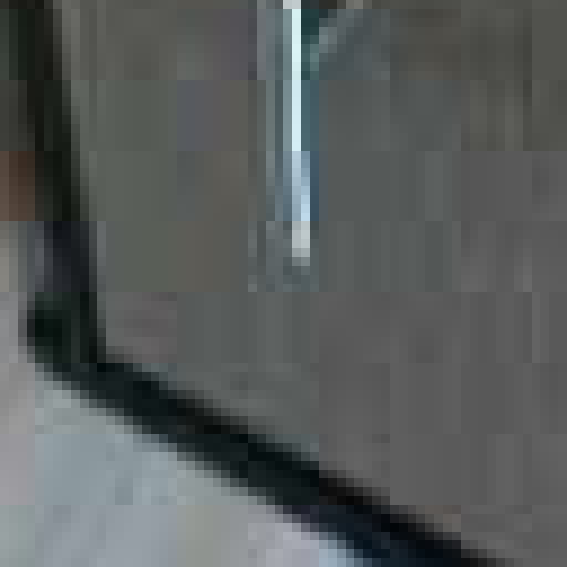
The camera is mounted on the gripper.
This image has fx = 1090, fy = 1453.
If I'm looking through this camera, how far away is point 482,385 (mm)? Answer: About 282 millimeters from the camera.
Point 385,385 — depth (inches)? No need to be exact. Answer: Its depth is about 12 inches.
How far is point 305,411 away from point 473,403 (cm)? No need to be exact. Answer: ~5 centimeters
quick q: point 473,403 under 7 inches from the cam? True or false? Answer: false
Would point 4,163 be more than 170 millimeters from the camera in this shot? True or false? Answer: true
